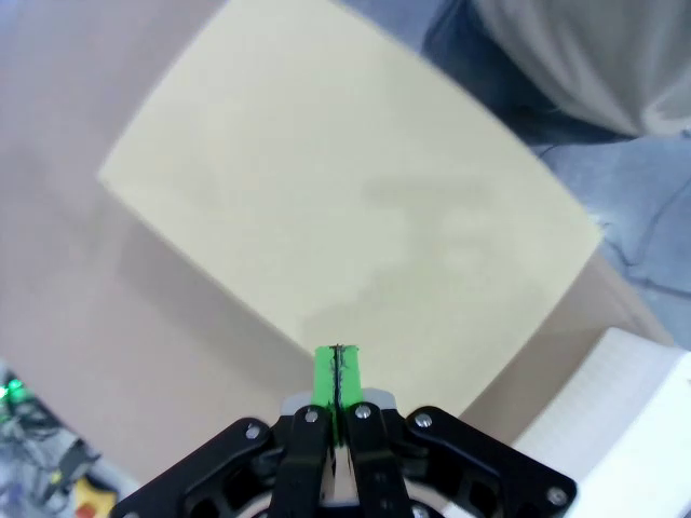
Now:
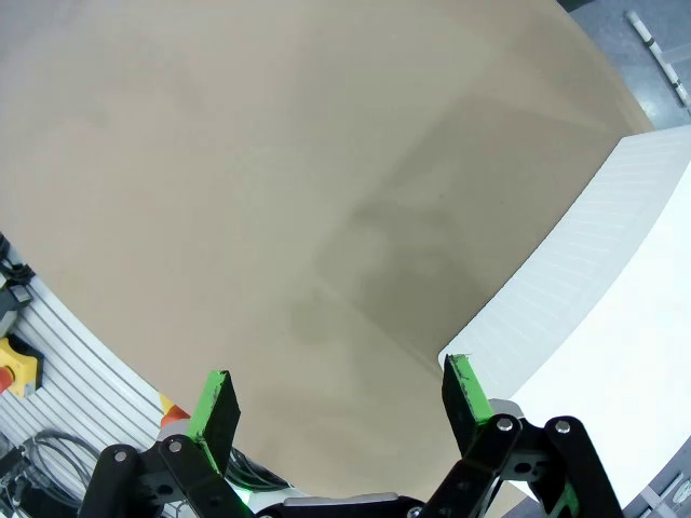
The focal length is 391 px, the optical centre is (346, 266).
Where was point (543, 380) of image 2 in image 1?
out of view
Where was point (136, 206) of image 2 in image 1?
[196, 436]
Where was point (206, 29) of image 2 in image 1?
[222, 297]
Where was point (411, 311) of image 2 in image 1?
[420, 493]
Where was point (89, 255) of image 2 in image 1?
[162, 463]
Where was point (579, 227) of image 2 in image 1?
[552, 433]
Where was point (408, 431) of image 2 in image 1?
out of view
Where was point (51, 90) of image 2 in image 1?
[91, 333]
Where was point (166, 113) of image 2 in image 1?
[205, 371]
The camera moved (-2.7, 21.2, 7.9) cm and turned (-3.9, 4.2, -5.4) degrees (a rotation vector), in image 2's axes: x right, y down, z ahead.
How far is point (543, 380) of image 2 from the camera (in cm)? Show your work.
Same point in image 1: out of view, so can't triangulate
Depth ≈ 22.7 cm
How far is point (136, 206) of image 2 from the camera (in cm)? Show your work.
Same point in image 1: (196, 436)
Lens distortion: too large to triangulate
Depth ≈ 33.0 cm
